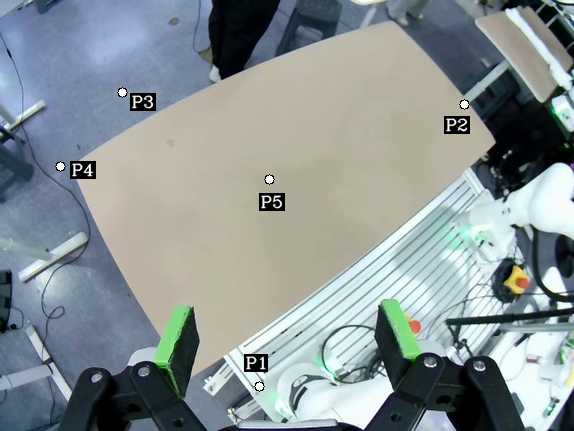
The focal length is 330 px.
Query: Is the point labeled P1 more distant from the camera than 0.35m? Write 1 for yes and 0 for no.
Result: 1
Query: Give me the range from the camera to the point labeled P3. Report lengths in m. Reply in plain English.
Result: 1.74m.
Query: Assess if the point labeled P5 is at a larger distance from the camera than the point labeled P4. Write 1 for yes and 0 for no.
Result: 0
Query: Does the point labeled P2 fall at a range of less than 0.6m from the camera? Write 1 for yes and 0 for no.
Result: 0
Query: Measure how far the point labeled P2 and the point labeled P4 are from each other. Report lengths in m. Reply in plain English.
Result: Close to 2.04m.
